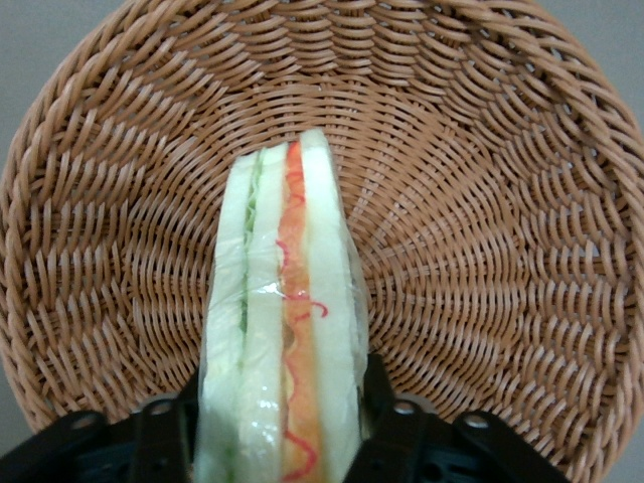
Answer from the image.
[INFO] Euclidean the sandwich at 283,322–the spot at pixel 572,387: 146 mm
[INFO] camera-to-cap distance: cap not visible
